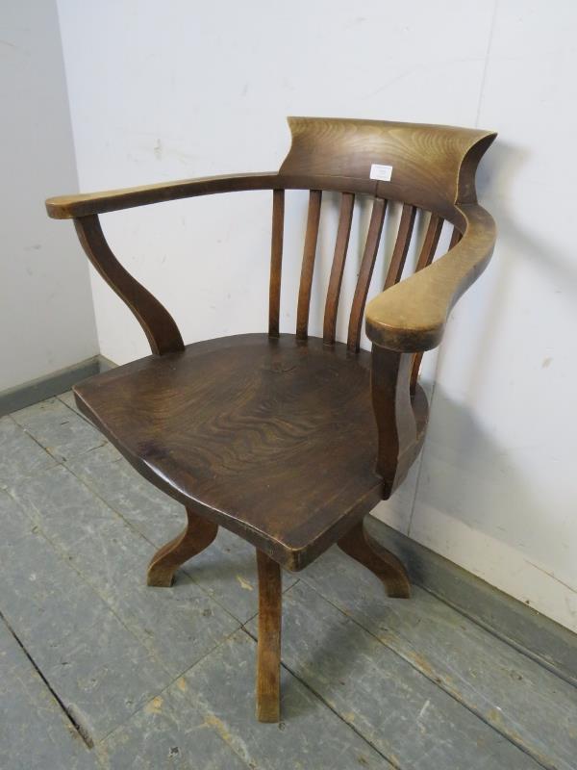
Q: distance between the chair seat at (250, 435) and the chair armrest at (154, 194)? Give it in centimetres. 45 centimetres.
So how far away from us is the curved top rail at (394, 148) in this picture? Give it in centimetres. 125 centimetres.
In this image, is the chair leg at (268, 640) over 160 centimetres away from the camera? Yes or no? No.
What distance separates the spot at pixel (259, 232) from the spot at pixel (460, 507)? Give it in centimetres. 73 centimetres.
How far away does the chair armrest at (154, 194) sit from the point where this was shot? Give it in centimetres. 126 centimetres.
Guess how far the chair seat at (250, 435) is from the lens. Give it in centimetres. 117 centimetres.
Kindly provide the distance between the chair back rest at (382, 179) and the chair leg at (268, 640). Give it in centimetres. 83 centimetres.
